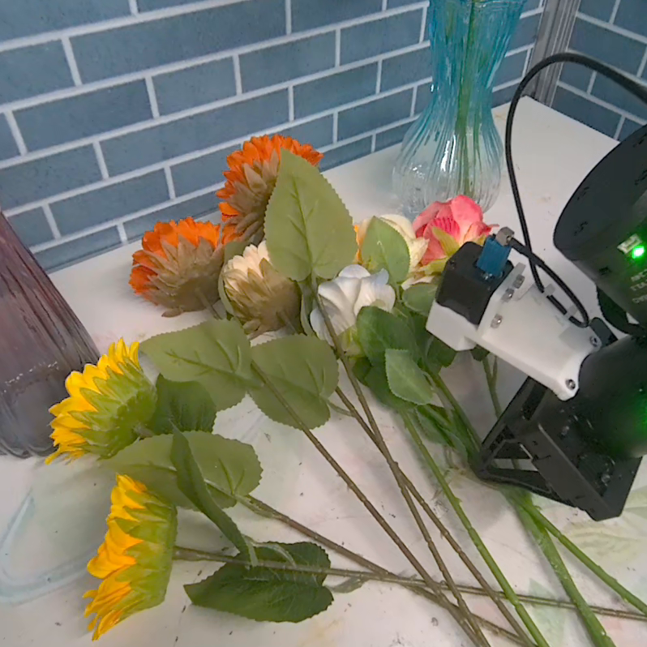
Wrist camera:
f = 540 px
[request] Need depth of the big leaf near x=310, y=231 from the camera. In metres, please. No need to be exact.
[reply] 0.40
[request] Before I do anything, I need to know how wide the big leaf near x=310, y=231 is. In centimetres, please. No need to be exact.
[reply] 6
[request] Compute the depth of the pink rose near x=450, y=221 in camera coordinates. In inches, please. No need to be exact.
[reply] 18
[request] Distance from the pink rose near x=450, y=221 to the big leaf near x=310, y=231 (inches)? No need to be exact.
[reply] 5
